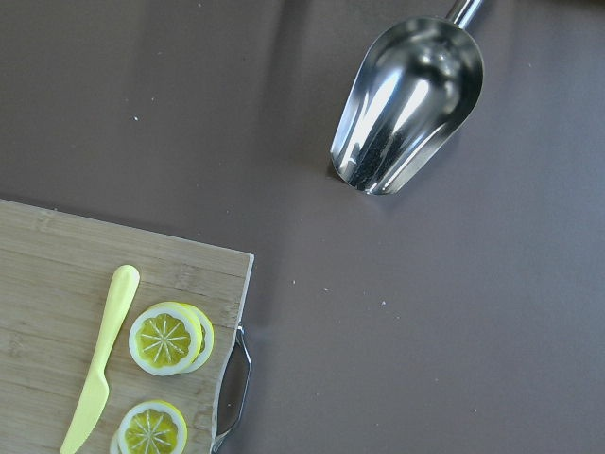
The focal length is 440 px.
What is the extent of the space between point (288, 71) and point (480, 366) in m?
0.312

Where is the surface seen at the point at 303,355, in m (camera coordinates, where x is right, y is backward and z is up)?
(0.000, -0.387, -0.115)

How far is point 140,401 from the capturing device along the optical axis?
1.228 feet

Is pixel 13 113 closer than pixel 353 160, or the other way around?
pixel 353 160

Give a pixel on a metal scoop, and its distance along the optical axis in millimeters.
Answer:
[407, 104], 366 millimeters

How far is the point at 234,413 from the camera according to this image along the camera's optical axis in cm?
38.7

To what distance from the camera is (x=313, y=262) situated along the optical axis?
389 mm

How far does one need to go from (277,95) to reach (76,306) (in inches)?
10.11

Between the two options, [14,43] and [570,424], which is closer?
[570,424]

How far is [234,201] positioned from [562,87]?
30.8 centimetres

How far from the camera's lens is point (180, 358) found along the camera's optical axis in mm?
362

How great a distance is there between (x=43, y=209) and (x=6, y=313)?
0.316ft

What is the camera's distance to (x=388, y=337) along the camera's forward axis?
385 mm

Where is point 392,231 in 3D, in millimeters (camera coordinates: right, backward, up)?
(79, -388, -5)

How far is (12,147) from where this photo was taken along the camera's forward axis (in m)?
0.402

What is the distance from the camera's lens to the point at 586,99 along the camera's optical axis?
1.258 ft

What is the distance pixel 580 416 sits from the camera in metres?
0.377
